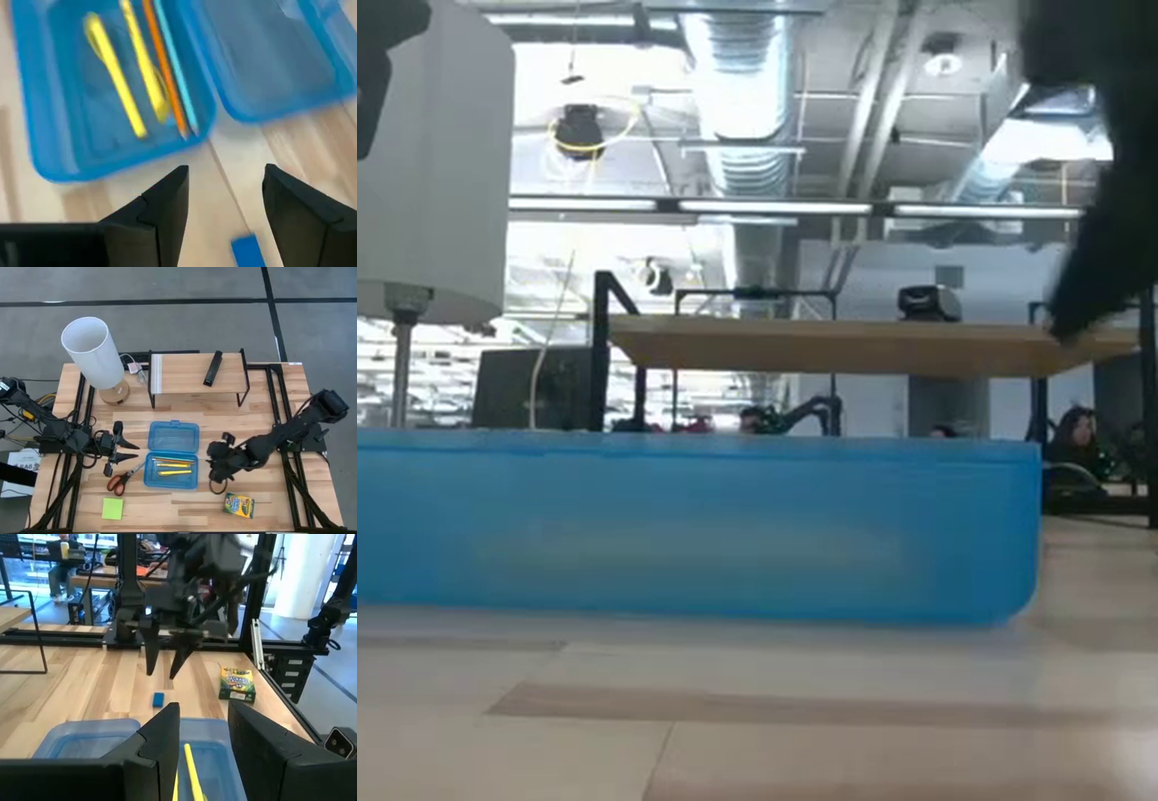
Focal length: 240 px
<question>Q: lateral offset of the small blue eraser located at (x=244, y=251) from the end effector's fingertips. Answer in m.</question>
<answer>right 0.019 m</answer>
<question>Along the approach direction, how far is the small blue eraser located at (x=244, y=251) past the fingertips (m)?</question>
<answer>0.041 m</answer>
